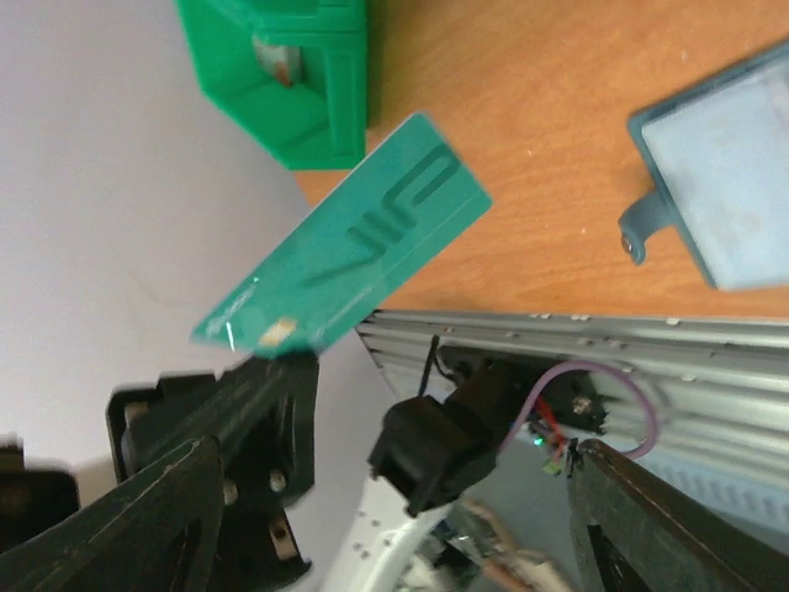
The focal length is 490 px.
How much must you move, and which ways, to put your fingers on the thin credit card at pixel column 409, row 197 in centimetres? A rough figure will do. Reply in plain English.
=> Estimate: 0 cm to the right, 3 cm up and 7 cm forward.
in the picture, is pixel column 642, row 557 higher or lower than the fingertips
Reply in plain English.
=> Pixel column 642, row 557 is lower in the picture.
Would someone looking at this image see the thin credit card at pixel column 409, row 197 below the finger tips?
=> No.
